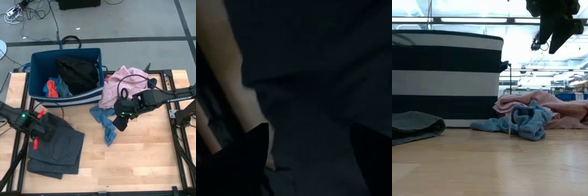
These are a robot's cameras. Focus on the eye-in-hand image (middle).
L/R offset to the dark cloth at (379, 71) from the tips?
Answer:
Right: 6.3cm
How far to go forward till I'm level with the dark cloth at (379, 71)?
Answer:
5.3cm
